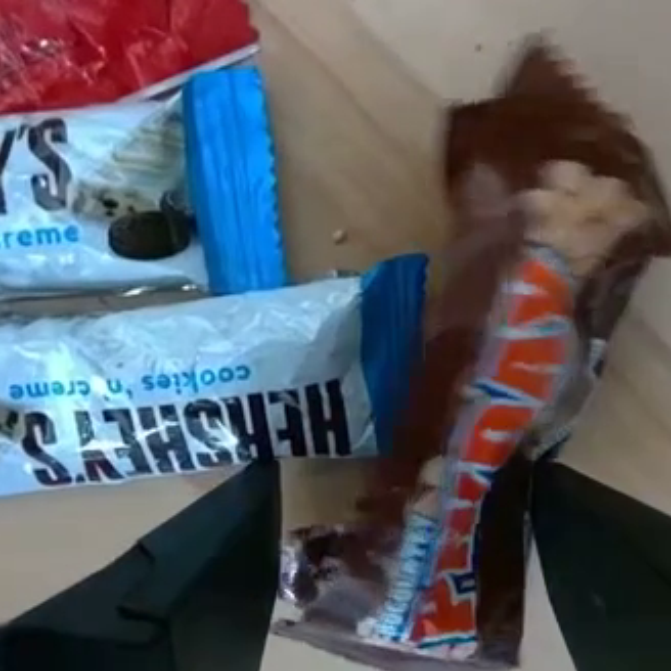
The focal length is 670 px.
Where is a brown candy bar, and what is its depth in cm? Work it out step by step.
Location: (406, 579)
Edges: (379, 666), (594, 100)
Size in the image = √((594 - 379)² + (666 - 100)²) = 605 px
True size ≈ 9.1 cm
Depth = focal length · true size / size in the image = 670 · 9.1 / 605 = 10.1 cm
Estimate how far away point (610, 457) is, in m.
0.117
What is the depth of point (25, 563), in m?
0.116
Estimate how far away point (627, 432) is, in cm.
11.6
